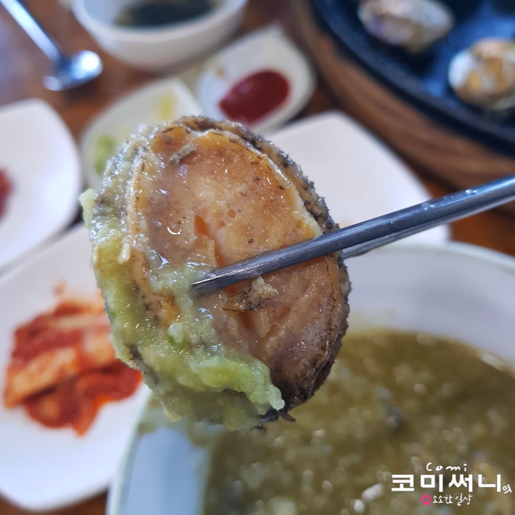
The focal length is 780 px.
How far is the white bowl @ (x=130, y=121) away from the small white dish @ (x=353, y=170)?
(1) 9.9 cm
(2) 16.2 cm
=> (2) 16.2 cm
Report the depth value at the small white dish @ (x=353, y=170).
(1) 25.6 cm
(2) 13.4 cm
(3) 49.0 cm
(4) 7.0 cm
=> (3) 49.0 cm
